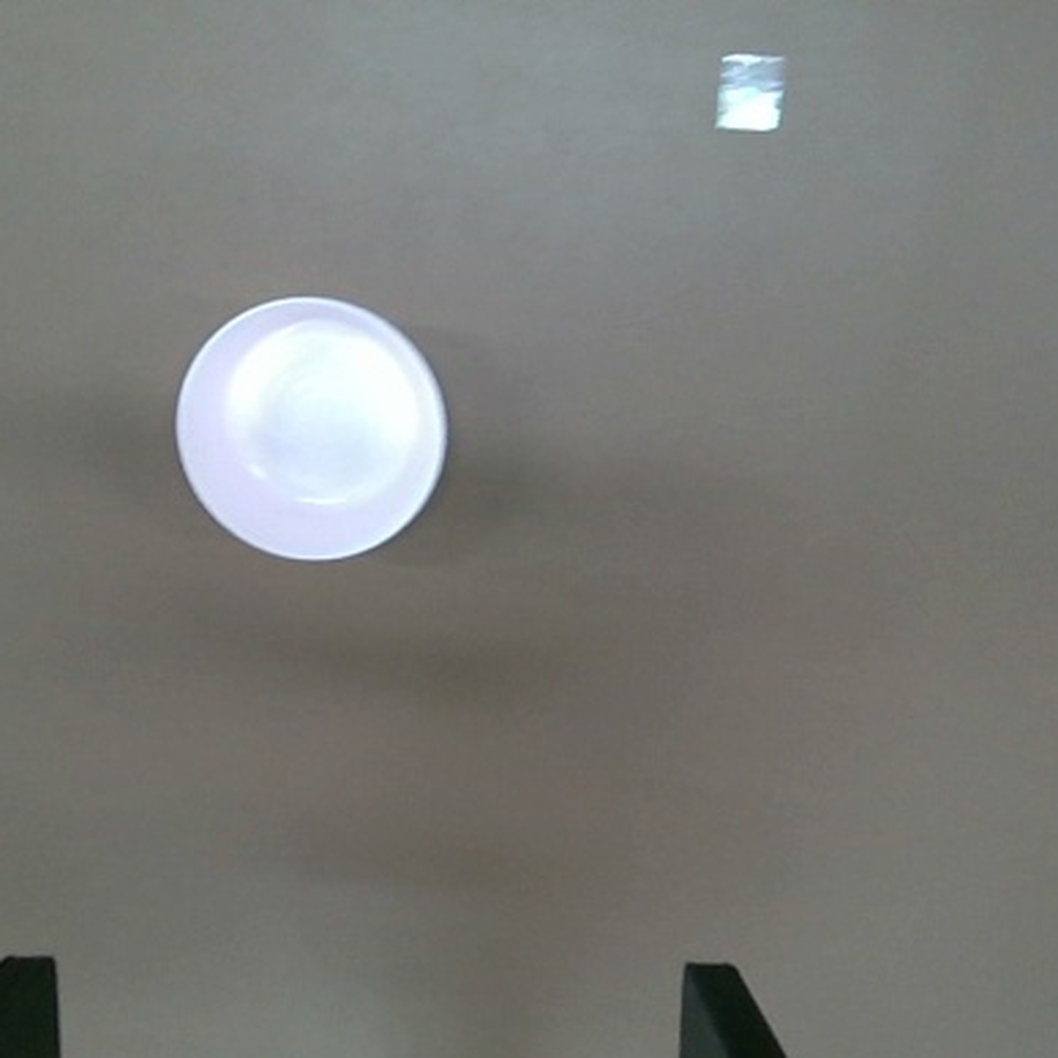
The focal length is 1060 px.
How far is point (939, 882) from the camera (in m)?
0.606
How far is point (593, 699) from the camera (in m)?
0.568
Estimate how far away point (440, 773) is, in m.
0.583
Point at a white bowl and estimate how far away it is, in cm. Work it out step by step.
Position in the image: (309, 404)
Edges: (178, 428), (445, 428)
Size in pixels = 445 - 178 = 267 px
True size ≈ 12.5 cm
Distance = focal length * true size / size in pixels = 1060 * 12.5 / 267 = 49.6 cm
